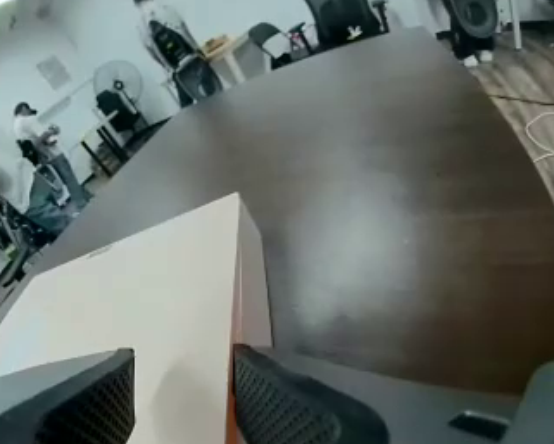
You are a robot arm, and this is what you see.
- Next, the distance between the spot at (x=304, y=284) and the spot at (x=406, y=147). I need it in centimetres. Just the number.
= 17.3
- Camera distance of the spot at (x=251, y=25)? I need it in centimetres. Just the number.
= 271.0
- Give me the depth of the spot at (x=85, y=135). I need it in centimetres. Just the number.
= 285.2
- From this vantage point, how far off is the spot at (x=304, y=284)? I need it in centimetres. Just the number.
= 20.0
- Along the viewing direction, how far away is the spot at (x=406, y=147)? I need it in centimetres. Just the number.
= 26.5
